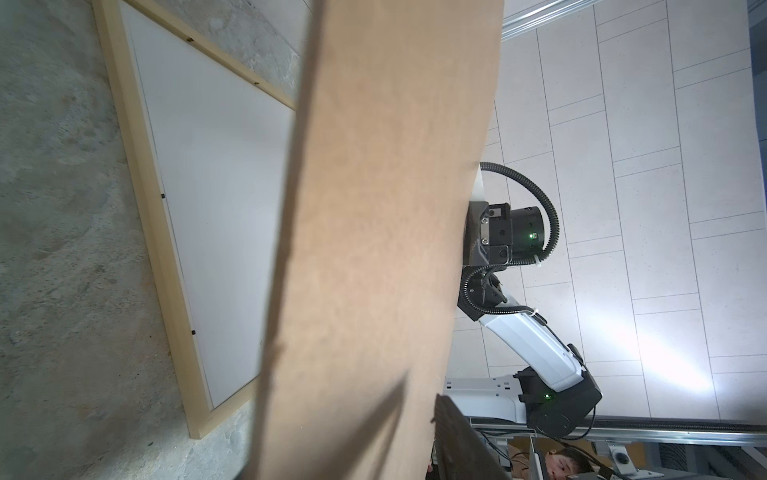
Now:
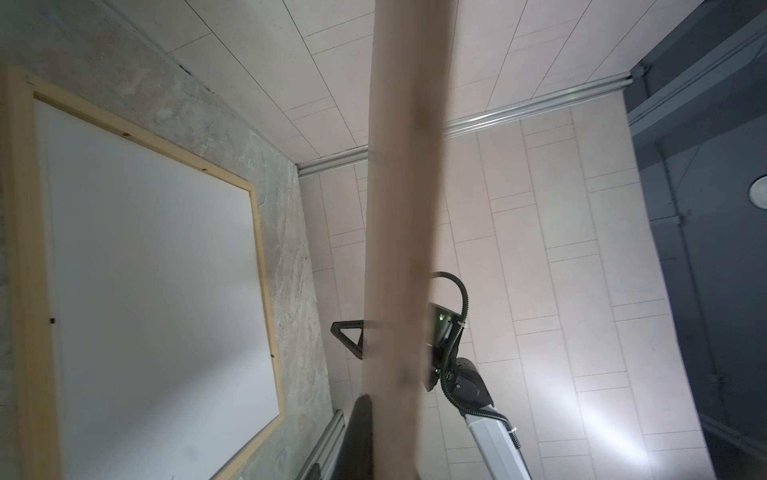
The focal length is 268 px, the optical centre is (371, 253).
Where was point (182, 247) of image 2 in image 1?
[247, 155]
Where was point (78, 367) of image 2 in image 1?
[185, 238]
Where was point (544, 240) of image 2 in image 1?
[611, 153]
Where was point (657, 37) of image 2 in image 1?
out of view
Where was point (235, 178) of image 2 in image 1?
[283, 96]
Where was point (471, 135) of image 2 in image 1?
[530, 34]
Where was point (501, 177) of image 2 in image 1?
[564, 82]
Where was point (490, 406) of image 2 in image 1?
moved
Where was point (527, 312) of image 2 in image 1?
[583, 234]
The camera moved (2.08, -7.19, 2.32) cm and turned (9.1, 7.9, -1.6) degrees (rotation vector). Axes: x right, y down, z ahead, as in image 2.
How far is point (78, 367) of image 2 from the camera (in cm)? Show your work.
Match in image 1: (185, 238)
Lens distortion: small, but non-square pixels can throw off triangulation
Depth by eye: about 23.9 cm
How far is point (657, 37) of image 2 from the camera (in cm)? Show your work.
Match in image 1: out of view, so can't triangulate
Depth by eye: about 57.4 cm
